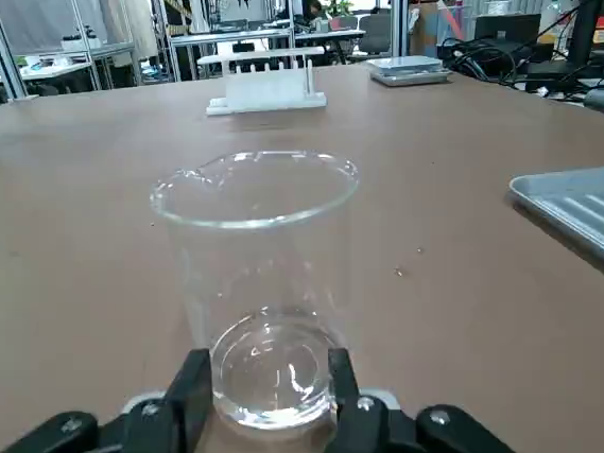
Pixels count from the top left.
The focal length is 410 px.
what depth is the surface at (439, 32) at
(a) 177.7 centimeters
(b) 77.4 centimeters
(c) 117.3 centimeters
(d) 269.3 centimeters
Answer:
c
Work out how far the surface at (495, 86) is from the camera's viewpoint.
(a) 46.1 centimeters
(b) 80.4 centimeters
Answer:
b
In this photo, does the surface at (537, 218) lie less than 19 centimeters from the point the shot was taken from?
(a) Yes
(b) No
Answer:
b
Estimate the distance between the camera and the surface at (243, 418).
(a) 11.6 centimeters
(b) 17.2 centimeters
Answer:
b
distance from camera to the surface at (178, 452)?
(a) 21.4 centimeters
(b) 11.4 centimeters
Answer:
b
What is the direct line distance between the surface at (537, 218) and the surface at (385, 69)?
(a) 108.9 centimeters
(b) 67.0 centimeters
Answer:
b
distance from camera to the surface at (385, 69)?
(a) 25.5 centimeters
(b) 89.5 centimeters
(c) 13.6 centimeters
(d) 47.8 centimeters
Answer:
b
